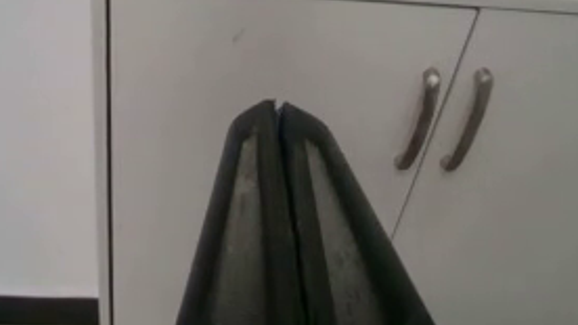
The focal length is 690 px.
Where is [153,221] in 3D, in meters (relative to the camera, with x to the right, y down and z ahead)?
(-0.106, 0.045, 0.522)

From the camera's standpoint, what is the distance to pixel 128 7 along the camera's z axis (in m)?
0.397

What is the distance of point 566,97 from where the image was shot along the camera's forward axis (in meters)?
0.510

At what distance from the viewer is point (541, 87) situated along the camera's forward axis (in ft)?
1.636

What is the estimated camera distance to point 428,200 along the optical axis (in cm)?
56.0

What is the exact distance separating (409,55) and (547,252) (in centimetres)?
26.8

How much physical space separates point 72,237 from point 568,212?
61.7 cm

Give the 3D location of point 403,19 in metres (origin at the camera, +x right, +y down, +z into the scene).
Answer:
(0.070, -0.091, 0.442)

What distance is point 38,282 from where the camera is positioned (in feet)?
3.143

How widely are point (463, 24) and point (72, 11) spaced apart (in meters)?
0.419

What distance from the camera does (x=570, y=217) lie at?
598 mm

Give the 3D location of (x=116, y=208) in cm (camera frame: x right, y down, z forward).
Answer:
(-13.1, 3.4, 50.5)

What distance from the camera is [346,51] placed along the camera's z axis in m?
0.450

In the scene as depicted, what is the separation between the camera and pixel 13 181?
2.717 ft

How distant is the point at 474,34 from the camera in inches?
18.14

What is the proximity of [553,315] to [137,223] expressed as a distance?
1.393 feet
